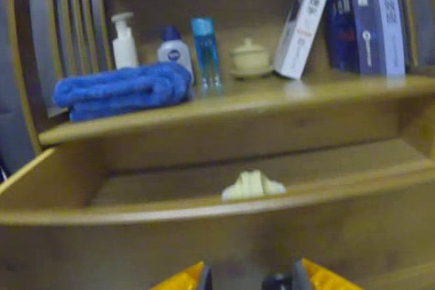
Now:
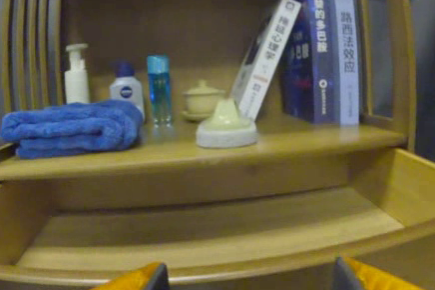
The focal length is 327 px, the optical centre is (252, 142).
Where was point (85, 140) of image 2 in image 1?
[136, 98]
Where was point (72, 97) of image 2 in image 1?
[121, 63]
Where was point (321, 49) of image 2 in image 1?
[362, 3]
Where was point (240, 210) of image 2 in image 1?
[291, 161]
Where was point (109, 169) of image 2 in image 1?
[161, 121]
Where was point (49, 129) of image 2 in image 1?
[101, 91]
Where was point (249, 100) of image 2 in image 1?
[295, 54]
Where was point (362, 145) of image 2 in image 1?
[409, 91]
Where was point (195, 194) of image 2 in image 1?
[246, 148]
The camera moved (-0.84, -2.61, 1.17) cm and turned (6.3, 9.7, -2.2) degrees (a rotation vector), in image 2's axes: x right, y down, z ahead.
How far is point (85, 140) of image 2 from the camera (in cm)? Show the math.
Match in image 1: (136, 98)
Lens distortion: too large to triangulate
Depth ≈ 36.2 cm
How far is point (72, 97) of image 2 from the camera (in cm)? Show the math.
Match in image 1: (121, 63)
Lens distortion: too large to triangulate
Depth ≈ 53.3 cm
